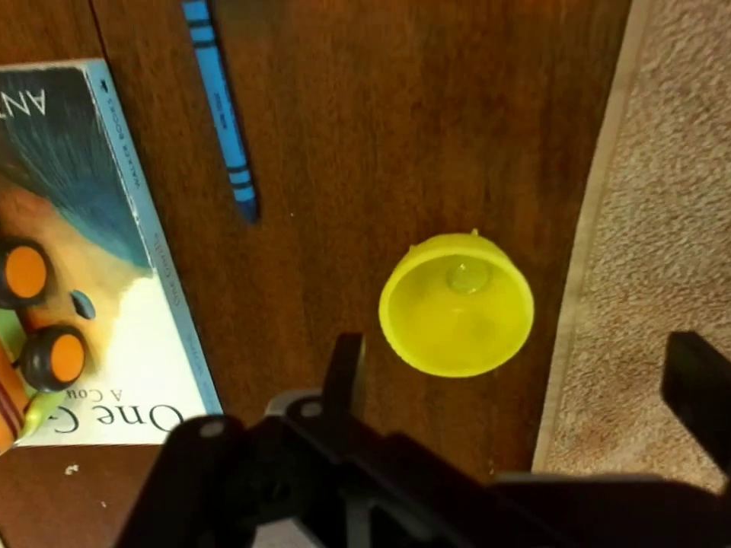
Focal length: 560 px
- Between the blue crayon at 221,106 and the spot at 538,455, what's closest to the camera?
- the blue crayon at 221,106
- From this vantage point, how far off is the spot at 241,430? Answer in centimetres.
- approx. 11 centimetres
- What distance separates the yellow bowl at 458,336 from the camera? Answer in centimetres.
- approx. 23 centimetres
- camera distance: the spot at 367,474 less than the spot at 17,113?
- yep
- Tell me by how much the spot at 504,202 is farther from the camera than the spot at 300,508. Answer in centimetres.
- approx. 10 centimetres
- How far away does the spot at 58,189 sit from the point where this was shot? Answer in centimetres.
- approx. 23 centimetres
